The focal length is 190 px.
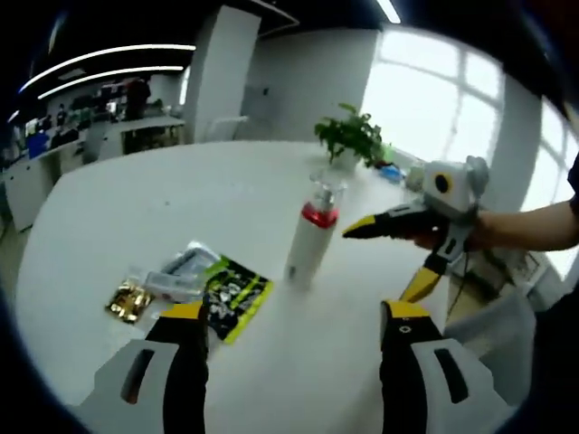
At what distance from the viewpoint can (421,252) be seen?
0.439 m

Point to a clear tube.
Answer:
(171, 271)

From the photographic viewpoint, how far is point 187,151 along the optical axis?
0.755 metres

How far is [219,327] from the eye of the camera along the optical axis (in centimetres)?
19.3

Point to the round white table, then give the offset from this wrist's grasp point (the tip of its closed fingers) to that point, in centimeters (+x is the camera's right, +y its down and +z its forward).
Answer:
[136,208], offset (-36.8, -7.0, 21.6)

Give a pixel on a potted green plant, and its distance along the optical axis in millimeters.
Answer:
(351, 143), 821 millimeters

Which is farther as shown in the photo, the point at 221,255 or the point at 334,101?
the point at 334,101

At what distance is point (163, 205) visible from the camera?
1.233 feet

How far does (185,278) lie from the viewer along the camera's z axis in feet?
0.682

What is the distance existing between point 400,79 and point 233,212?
2.542 m

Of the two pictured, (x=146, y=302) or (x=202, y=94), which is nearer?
(x=146, y=302)

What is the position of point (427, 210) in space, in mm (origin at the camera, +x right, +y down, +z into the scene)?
(178, -8, 214)

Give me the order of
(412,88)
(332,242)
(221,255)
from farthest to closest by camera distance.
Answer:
1. (412,88)
2. (332,242)
3. (221,255)

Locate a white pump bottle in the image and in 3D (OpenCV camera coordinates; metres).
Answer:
[310, 234], at (0.019, 0.021, 0.222)

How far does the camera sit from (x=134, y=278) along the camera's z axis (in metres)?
0.182

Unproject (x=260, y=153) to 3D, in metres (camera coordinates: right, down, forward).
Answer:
(-0.167, -0.310, 0.903)

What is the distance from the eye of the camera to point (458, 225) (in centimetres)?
17.1

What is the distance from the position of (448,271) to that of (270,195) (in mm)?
456

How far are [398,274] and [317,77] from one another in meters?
2.920

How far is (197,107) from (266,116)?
131.7 centimetres

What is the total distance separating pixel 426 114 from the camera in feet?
5.365

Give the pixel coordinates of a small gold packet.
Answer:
(128, 301)

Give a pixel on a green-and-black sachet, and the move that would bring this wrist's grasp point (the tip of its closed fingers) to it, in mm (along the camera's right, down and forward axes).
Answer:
[231, 296], offset (-83, 57, 112)
